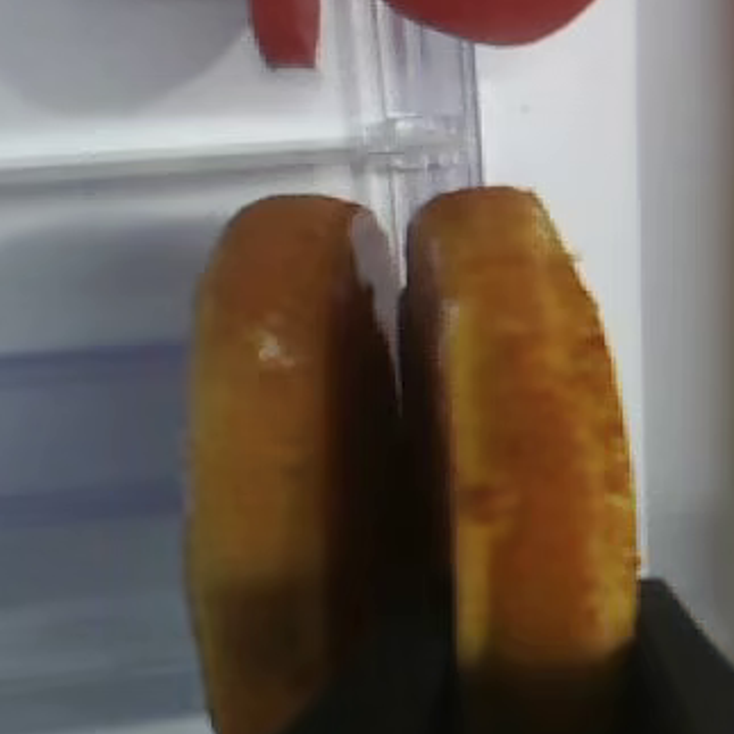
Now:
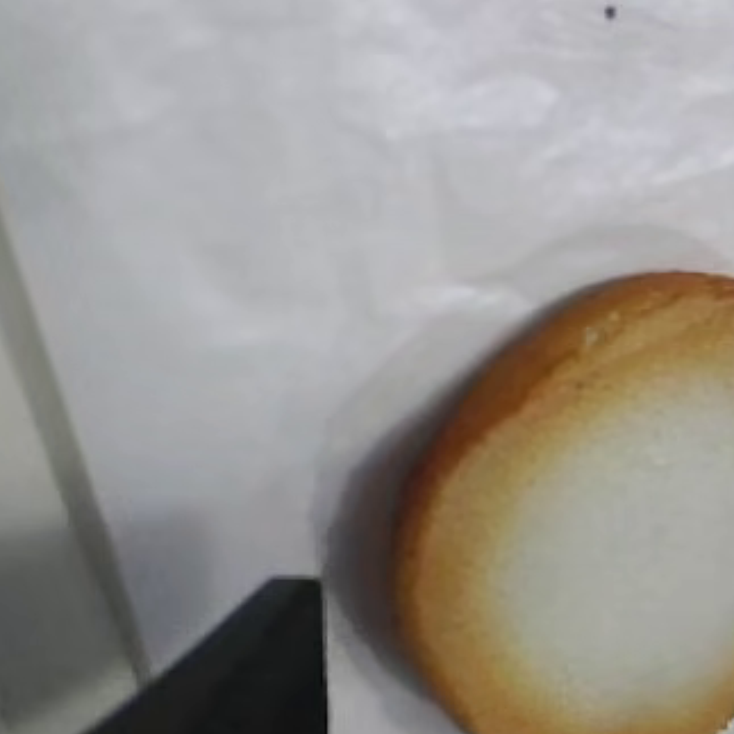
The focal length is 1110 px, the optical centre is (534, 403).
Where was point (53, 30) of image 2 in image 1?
out of view
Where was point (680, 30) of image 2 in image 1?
out of view
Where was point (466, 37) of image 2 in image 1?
out of view
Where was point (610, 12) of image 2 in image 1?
out of view
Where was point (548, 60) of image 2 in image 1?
out of view
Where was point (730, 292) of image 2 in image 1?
out of view
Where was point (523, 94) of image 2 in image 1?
out of view
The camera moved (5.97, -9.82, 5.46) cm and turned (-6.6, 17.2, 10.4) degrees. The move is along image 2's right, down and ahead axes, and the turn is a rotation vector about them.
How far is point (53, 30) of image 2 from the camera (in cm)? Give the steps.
Same point in image 1: out of view, so can't triangulate
Estimated depth ≈ 14.5 cm
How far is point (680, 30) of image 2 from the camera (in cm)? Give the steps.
Same point in image 1: out of view, so can't triangulate
Estimated depth ≈ 18.6 cm
